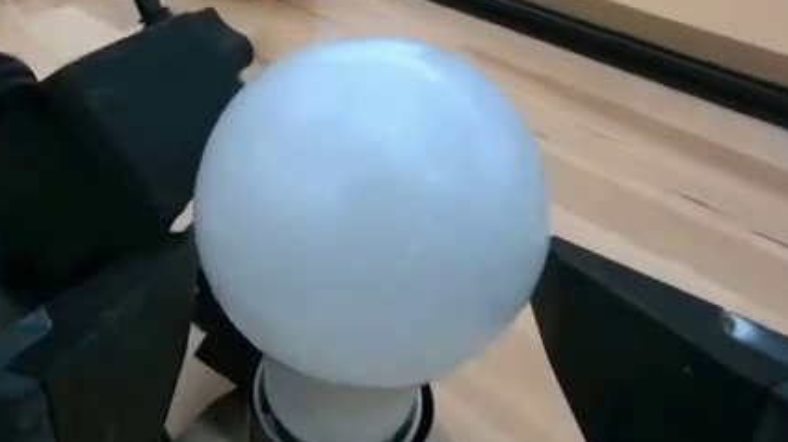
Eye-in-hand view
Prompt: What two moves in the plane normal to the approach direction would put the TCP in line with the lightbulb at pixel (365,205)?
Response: left by 0.2 centimetres / up by 1.8 centimetres

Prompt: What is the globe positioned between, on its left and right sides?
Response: Dark gripper fingers

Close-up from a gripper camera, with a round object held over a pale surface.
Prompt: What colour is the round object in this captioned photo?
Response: White

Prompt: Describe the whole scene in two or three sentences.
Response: A smooth, white globe-shaped bulb fills the middle of the view, with its narrow neck pointing down into a dark-rimmed round fitting. Dark gripper fingers flank it on the left and right. Behind them is a pale, wood-grained surface, with a black strip running across the upper right.

